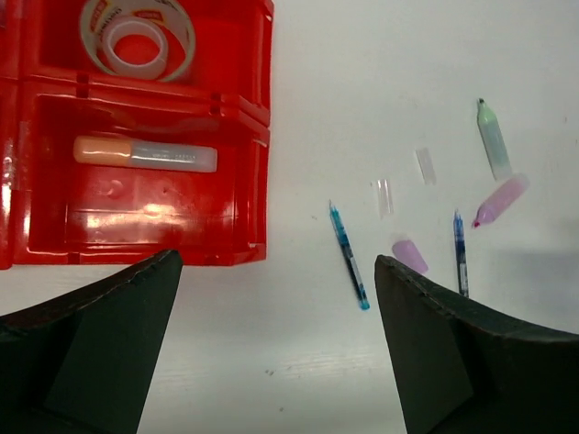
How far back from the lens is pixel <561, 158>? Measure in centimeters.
49.5 centimeters.
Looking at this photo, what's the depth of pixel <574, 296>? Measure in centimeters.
49.4 centimeters.
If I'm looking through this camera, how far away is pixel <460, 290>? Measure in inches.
16.9 inches.
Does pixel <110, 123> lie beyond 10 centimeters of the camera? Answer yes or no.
Yes.
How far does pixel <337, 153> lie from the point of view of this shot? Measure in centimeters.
38.5 centimeters.
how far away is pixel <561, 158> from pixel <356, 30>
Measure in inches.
13.4 inches.
